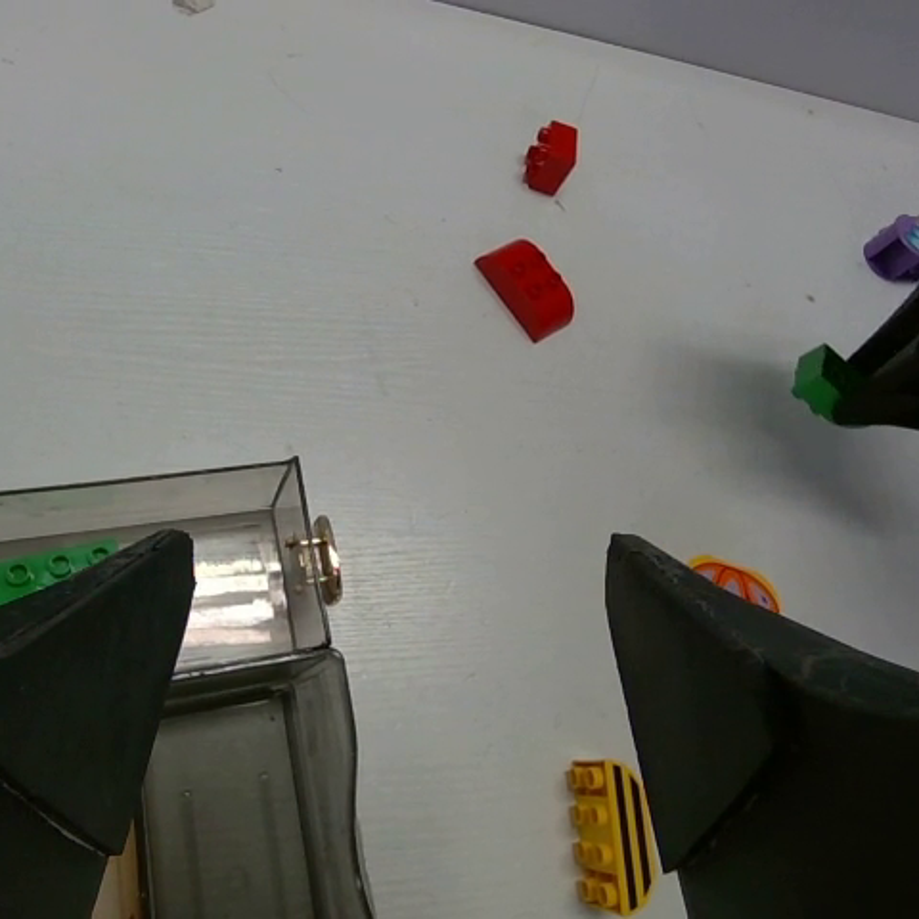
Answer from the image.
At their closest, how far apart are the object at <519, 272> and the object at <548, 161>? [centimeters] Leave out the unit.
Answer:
6.3
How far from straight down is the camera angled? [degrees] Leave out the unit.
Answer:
30
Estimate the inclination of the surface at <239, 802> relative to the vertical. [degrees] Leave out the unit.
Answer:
89
